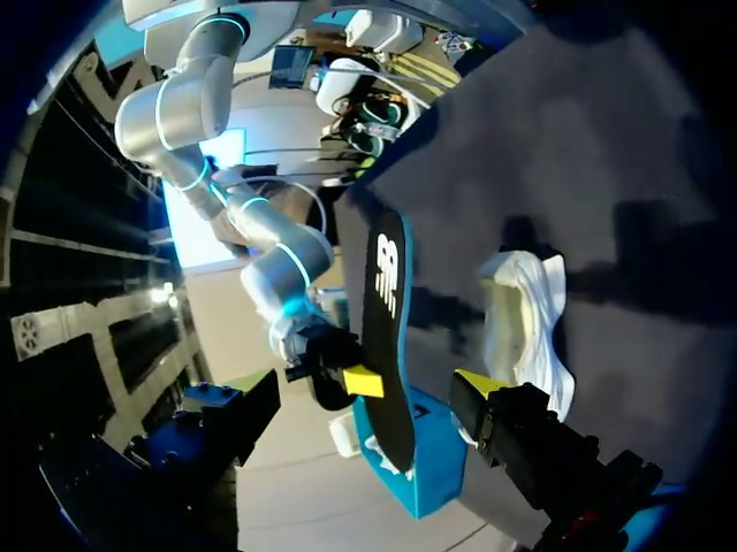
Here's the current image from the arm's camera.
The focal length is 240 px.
depth from camera for the spot at (182, 374)
a) 453.3 cm
b) 235.5 cm
a
Next, the distance between the spot at (336, 467) and the spot at (399, 358).
a) 240.8 cm
b) 110.2 cm
a
Range to the spot at (399, 358)?
a) 17.1 cm
b) 25.2 cm
a
need distance the spot at (453, 265) to the spot at (339, 397)
a) 54.5 cm
b) 30.0 cm
c) 16.5 cm
b
In this picture, how far from the camera is the spot at (324, 401)?
a) 29.4 cm
b) 59.6 cm
a
